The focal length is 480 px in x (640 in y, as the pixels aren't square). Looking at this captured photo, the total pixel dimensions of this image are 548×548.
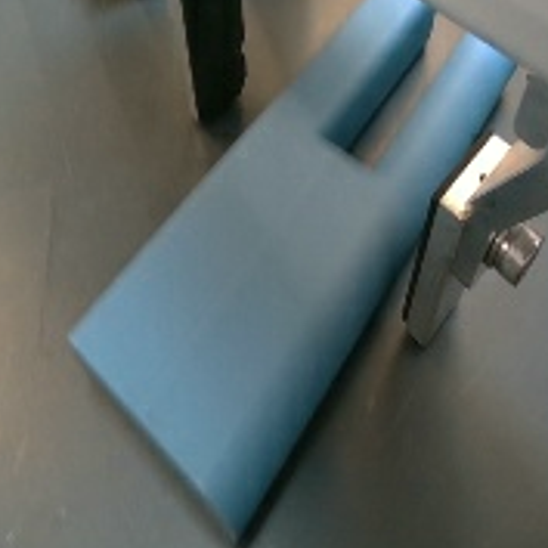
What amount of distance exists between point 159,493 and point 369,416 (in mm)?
54

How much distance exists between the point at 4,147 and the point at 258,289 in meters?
0.11

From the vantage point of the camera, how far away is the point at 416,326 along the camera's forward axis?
128 millimetres

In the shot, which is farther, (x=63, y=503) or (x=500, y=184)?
(x=63, y=503)

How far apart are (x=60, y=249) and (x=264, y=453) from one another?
0.09 meters

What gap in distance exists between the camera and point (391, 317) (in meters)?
0.14

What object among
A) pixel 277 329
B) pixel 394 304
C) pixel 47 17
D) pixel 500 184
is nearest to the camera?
pixel 500 184

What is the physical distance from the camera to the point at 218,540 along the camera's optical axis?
0.11 meters

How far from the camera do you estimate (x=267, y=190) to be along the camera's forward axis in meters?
0.13

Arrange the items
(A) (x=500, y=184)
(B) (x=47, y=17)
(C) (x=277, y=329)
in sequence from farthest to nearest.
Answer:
(B) (x=47, y=17)
(C) (x=277, y=329)
(A) (x=500, y=184)

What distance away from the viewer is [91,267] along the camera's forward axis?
0.15 meters

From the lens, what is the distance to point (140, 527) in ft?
0.37

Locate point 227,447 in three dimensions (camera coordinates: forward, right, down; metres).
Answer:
(0.101, -0.010, 0.027)

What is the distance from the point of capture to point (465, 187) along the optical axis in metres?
0.10

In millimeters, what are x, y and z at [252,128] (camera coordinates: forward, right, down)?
(142, -6, -32)

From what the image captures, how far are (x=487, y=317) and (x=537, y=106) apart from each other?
0.06 meters

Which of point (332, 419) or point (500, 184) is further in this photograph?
point (332, 419)

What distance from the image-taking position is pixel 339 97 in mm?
148

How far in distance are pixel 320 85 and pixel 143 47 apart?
0.08m

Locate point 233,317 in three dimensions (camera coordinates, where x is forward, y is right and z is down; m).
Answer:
(0.114, -0.009, 0.008)

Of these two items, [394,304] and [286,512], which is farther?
[394,304]

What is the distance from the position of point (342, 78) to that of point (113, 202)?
0.08 metres

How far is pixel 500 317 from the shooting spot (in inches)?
5.24
